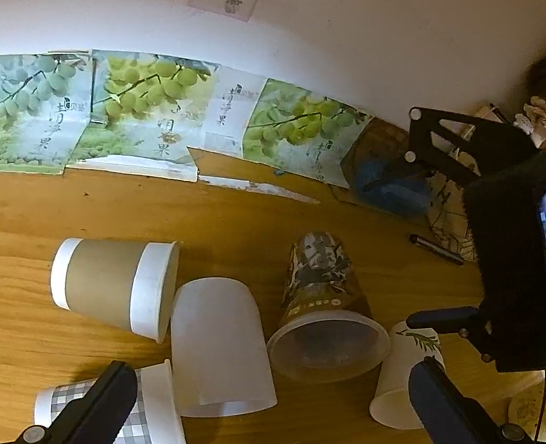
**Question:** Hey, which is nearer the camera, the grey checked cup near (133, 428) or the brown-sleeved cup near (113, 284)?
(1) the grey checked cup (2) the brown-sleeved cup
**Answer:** 1

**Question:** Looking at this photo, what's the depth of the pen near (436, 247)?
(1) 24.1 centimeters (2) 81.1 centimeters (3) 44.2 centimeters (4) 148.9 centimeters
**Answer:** 3

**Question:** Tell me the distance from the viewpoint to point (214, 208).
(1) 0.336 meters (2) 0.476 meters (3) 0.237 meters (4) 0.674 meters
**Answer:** 1

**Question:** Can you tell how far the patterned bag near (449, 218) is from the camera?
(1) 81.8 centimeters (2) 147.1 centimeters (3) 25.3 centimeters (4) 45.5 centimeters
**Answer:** 4

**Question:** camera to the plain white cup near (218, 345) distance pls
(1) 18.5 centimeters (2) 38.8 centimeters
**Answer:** 1

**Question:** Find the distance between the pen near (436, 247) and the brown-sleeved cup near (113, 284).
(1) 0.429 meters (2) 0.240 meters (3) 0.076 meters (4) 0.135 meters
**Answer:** 1

